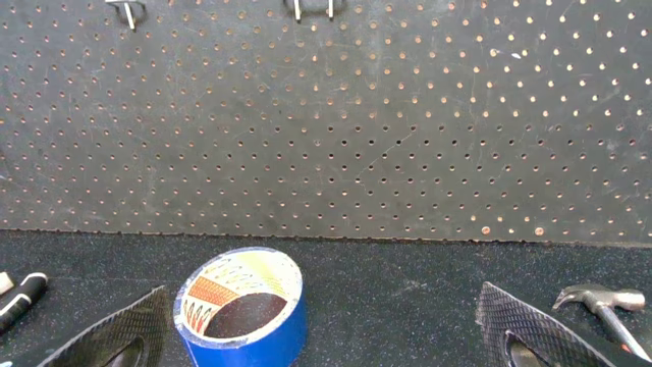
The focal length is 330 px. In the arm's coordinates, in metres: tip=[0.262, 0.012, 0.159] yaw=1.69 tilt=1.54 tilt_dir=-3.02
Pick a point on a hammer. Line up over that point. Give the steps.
Hammer: pixel (601, 299)
Spot straight below the gripper: below the image
Offset right in the image ~ 0.211 m
Offset up in the image ~ 0.115 m
Image right, in the arm's axes = (cos(yaw), sin(yaw)) = (cos(1.69), sin(1.69)) = (-0.119, 0.993)
Image up, in the arm's axes = (-sin(yaw), cos(yaw)) = (-0.993, -0.119)
Move = offset right * image right + offset up * image up = 0.211 * (-0.119, 0.993) + 0.115 * (-0.993, -0.119) = (-0.139, 0.196) m
New position = tip + move = (0.262, 0.012) + (-0.139, 0.196) = (0.123, 0.208) m
Length of the move = sqrt((-0.139)**2 + 0.196**2) = 0.240 m
Already lined up (within 0.02 m)? 0.240 >= 0.02, so no
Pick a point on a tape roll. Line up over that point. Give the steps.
Tape roll: pixel (240, 301)
Spot straight below the gripper: below the image
Offset right in the image ~ -0.083 m
Offset up in the image ~ 0.132 m
Image right, in the arm's axes = (cos(yaw), sin(yaw)) = (cos(1.69), sin(1.69)) = (-0.119, 0.993)
Image up, in the arm's axes = (-sin(yaw), cos(yaw)) = (-0.993, -0.119)
Move = offset right * image right + offset up * image up = -0.083 * (-0.119, 0.993) + 0.132 * (-0.993, -0.119) = (-0.121, -0.098) m
New position = tip + move = (0.262, 0.012) + (-0.121, -0.098) = (0.141, -0.086) m
Length of the move = sqrt((-0.121)**2 + (-0.098)**2) = 0.156 m
Already lined up (within 0.02 m)? 0.156 >= 0.02, so no
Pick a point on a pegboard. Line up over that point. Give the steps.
Pegboard: pixel (413, 118)
Spot straight below the gripper: below the image
Offset right in the image ~ 0.076 m
Offset up in the image ~ 0.228 m
Image right, in the arm's axes = (cos(yaw), sin(yaw)) = (cos(1.69), sin(1.69)) = (-0.119, 0.993)
Image up, in the arm's axes = (-sin(yaw), cos(yaw)) = (-0.993, -0.119)
Move = offset right * image right + offset up * image up = 0.076 * (-0.119, 0.993) + 0.228 * (-0.993, -0.119) = (-0.235, 0.048) m
New position = tip + move = (0.262, 0.012) + (-0.235, 0.048) = (0.027, 0.060) m
Length of the move = sqrt((-0.235)**2 + 0.048**2) = 0.240 m
Already lined up (within 0.02 m)? 0.240 >= 0.02, so no
